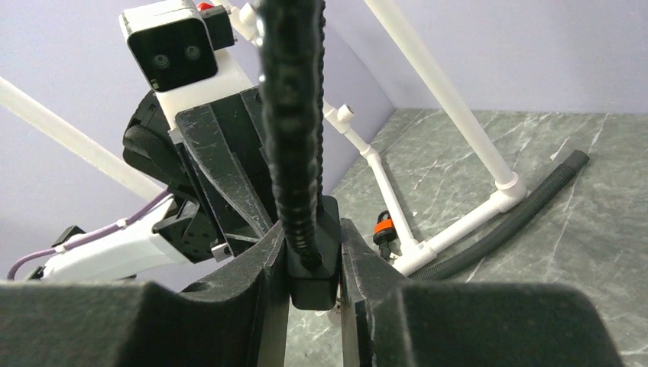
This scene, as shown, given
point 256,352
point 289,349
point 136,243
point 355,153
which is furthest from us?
point 355,153

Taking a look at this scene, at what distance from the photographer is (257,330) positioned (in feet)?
0.251

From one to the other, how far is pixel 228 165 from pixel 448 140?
2.081 ft

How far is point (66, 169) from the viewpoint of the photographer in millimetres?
689

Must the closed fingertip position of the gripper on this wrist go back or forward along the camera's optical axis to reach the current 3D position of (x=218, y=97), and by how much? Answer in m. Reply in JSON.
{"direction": "forward", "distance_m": 0.058}

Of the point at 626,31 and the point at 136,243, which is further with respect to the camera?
the point at 626,31

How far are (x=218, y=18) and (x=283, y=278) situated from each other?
0.157 m

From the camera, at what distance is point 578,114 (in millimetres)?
537

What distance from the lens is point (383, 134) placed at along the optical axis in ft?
3.065

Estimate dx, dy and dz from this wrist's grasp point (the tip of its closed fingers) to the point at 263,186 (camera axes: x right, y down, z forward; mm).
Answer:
(-34, -16, 51)

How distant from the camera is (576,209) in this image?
446 mm

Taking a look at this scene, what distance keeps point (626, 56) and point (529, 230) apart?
10.04 inches

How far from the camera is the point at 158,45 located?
0.183m

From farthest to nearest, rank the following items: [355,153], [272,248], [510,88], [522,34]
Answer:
[355,153], [510,88], [522,34], [272,248]

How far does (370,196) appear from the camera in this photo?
0.801 m

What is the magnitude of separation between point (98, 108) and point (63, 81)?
0.245 feet

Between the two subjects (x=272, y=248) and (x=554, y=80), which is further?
(x=554, y=80)

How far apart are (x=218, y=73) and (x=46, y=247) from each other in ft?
2.479

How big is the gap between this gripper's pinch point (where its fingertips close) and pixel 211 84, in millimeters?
121

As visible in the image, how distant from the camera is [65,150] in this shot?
0.683 m

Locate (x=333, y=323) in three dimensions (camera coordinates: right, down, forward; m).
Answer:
(0.007, 0.267, 0.624)

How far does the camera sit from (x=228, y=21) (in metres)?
0.195

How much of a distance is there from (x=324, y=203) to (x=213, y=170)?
0.275 feet

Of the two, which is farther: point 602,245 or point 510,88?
point 510,88

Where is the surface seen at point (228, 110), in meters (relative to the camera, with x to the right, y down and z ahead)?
(-0.059, -0.042, 0.194)

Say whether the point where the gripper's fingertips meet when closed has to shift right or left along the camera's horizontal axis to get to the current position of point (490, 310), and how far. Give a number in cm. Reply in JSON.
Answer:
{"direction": "right", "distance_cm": 2.2}

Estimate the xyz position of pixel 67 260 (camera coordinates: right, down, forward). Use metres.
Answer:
(-0.291, 0.087, 0.363)
